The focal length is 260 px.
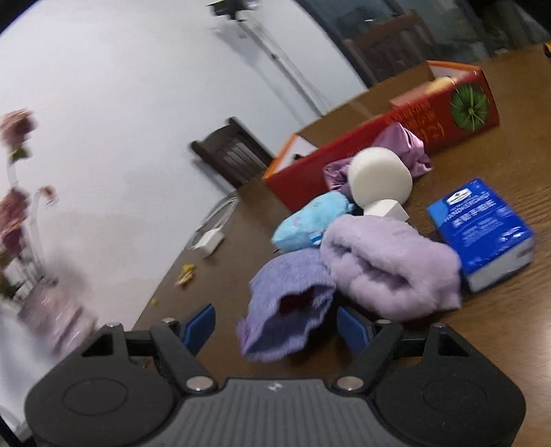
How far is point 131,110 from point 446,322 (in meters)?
1.007

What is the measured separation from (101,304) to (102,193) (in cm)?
30.2

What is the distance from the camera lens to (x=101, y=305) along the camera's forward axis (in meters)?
0.502

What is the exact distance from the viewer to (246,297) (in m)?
0.302

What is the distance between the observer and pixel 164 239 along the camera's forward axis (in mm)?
704

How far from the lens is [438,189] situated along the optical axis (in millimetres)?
205

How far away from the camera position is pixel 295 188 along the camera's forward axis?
337 mm

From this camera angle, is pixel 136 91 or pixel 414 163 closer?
pixel 414 163

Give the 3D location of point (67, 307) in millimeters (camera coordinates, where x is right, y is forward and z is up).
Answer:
(-390, 348, -111)

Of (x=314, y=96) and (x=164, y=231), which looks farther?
(x=314, y=96)

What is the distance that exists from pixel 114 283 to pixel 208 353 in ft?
1.431

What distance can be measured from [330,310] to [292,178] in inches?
7.60

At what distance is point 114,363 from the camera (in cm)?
5.3

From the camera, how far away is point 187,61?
102.4 centimetres

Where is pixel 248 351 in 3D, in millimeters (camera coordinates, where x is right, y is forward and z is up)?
(-18, 152, -65)

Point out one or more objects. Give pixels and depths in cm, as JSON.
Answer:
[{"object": "white sponge", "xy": [379, 179], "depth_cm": 21.3}, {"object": "shiny purple bag", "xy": [403, 148], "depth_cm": 22.1}, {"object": "red box", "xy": [379, 127], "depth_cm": 25.0}, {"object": "blue tissue pack", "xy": [482, 230], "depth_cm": 11.7}, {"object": "purple pouch", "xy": [286, 303], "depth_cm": 15.6}, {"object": "blue plush", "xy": [310, 224], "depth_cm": 24.5}]

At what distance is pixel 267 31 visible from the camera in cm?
133.7

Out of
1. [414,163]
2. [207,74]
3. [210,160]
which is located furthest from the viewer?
[207,74]
